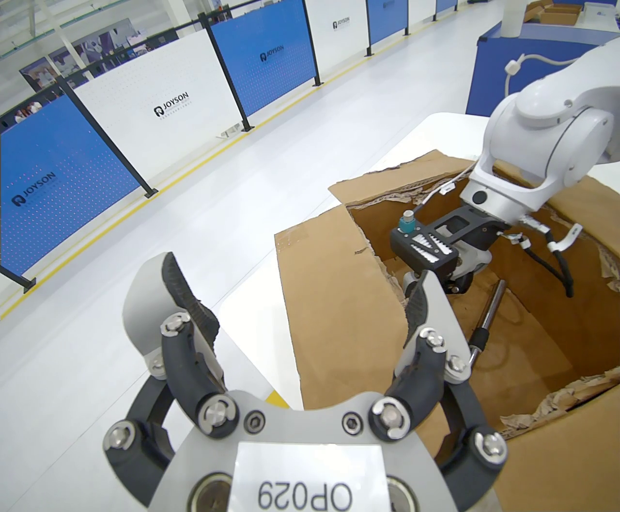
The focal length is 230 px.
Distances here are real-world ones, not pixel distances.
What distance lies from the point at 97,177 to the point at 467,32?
5.52 meters

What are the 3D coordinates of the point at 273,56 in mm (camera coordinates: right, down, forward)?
(-287, -2389, 2642)

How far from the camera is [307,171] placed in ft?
6.25

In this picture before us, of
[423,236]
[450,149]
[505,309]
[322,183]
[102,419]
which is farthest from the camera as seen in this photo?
[322,183]

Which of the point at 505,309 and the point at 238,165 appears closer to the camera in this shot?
the point at 505,309

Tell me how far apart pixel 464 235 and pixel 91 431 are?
1681 mm

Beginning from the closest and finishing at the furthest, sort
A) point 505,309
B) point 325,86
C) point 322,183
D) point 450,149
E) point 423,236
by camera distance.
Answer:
point 423,236 < point 505,309 < point 450,149 < point 322,183 < point 325,86

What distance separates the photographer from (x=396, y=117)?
211.4 cm

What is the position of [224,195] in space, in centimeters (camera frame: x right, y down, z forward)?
(-63.1, -54.5, 199.6)

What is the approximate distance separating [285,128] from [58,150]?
205.1cm

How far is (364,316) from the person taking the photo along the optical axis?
226 mm

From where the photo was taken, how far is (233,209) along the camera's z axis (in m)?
1.84

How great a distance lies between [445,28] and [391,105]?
3.27m

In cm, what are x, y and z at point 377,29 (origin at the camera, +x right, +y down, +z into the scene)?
(122.2, -355.1, 337.3)

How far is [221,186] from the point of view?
210.6cm

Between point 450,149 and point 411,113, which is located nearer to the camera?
point 450,149

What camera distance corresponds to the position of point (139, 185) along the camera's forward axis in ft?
7.43

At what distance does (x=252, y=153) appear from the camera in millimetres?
2364

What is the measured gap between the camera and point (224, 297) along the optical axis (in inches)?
52.27

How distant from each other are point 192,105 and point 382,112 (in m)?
1.91

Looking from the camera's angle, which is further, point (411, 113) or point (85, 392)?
point (411, 113)

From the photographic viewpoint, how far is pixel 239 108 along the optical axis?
2.64m

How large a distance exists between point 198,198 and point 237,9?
2063 millimetres
